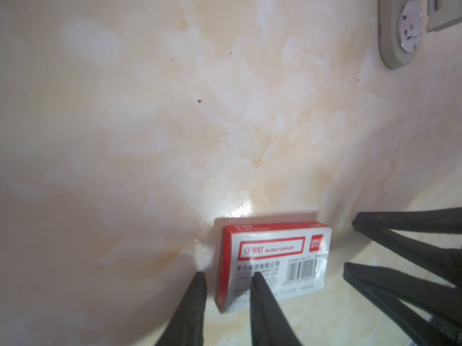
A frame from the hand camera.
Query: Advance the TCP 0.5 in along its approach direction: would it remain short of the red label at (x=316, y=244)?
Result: yes
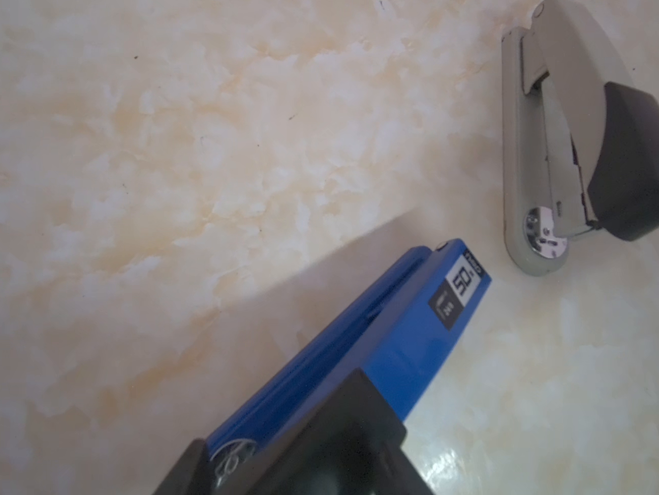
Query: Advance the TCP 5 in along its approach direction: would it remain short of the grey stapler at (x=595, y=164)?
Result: no
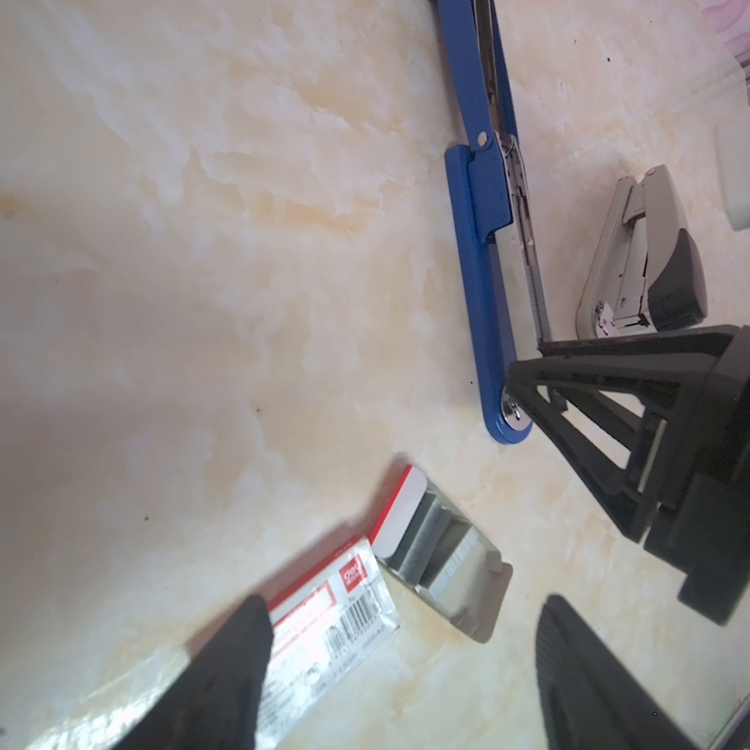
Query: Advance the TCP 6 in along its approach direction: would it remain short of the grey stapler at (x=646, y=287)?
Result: yes
